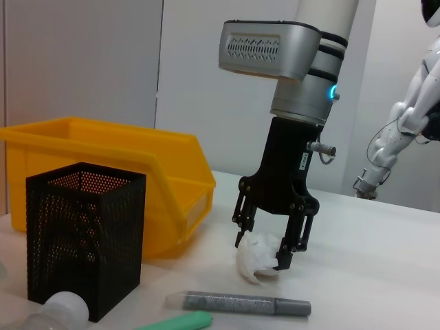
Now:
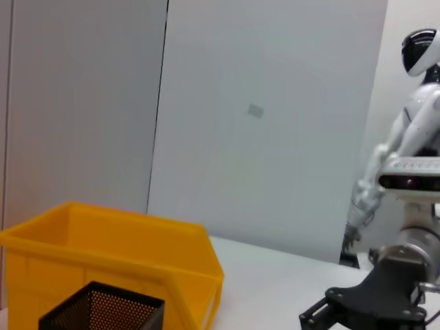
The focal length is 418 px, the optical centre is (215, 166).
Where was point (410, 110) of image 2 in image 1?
[428, 62]
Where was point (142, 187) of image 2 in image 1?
[147, 123]
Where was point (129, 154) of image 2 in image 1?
[132, 87]
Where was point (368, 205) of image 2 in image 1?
[384, 162]
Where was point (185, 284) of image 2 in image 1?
[179, 191]
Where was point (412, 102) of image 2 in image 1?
[430, 53]
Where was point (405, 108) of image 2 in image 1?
[423, 61]
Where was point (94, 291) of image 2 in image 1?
[83, 172]
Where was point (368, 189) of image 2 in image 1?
[385, 146]
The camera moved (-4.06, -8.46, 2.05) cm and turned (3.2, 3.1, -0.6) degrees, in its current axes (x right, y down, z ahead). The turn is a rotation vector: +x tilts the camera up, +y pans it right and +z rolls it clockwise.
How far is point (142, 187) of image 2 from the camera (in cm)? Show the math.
In image 1: (147, 123)
Lens distortion: small
With the camera's turn undone = (147, 123) rotated by (-3.2, -3.1, 0.6) degrees = (124, 145)
Parallax in y = 145 - 187 = -42 px
Pixels from centre = 145 - 166 = -21 px
Depth = (focal length * move down - pixels from centre * move ahead) / parallax = (418 * (-8.46) - (-21) * 2.05) / (-42) = (-3536.28 - (-43.05)) / (-42) = -3493.23 / (-42) = 83.2 cm
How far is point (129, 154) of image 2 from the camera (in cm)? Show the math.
In image 1: (132, 87)
Lens distortion: small
With the camera's turn undone = (132, 87) rotated by (-3.2, -3.1, 0.6) degrees = (110, 109)
Parallax in y = 109 - 154 = -45 px
Pixels from centre = 109 - 166 = -57 px
Depth = (focal length * move down - pixels from centre * move ahead) / parallax = (418 * (-8.46) - (-57) * 2.05) / (-45) = (-3536.28 - (-116.85)) / (-45) = -3419.43 / (-45) = 76.0 cm
